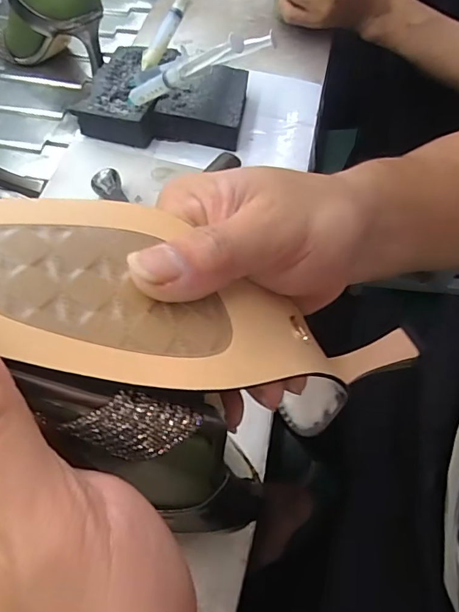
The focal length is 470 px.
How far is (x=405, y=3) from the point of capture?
53.0 centimetres

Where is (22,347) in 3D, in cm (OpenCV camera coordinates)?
(-5.6, 1.0, 12.8)

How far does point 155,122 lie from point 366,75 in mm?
314

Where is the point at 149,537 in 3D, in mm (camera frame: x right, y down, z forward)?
(-19, 56, 119)

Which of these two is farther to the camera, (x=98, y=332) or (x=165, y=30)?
(x=165, y=30)

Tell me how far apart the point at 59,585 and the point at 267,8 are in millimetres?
707

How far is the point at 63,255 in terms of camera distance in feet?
0.516

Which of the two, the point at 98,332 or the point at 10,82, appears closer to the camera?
the point at 98,332

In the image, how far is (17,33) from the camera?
0.597 meters

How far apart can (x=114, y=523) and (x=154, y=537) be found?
0.46 inches

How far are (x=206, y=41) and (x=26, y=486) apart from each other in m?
0.599

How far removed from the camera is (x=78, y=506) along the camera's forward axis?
112 millimetres

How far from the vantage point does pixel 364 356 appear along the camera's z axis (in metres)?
0.274

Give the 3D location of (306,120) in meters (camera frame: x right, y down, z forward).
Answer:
(0.084, -0.205, 0.496)

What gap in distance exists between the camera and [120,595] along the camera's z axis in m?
0.107

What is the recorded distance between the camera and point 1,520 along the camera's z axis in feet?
0.342

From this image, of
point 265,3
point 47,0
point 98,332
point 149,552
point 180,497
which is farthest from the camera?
point 265,3

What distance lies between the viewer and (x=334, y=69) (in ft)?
1.933

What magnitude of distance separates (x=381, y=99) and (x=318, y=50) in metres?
0.128

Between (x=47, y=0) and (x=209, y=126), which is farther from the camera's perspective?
(x=47, y=0)

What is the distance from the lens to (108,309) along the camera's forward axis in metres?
0.153

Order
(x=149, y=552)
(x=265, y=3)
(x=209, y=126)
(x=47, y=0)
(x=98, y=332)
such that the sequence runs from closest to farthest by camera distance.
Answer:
(x=149, y=552) < (x=98, y=332) < (x=209, y=126) < (x=47, y=0) < (x=265, y=3)

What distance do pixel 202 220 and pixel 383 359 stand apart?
0.474 ft
